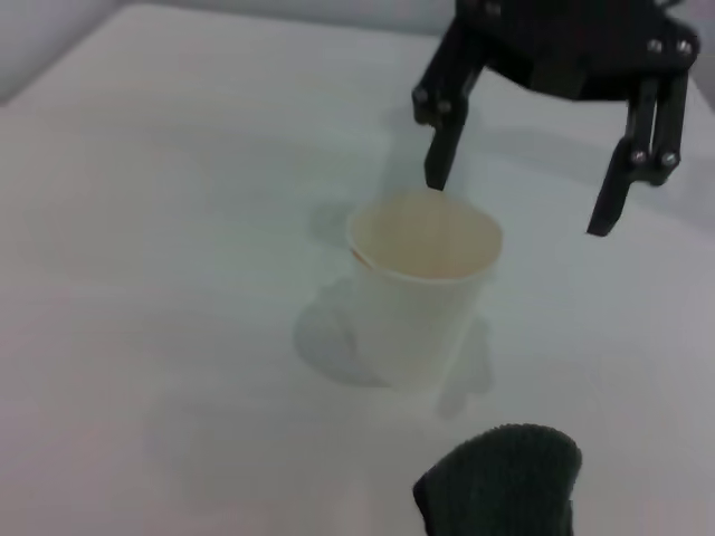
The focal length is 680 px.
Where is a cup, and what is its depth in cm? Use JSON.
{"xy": [426, 250], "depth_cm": 33.9}
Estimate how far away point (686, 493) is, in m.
0.31
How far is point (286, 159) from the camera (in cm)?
51.1
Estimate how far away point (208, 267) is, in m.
0.40
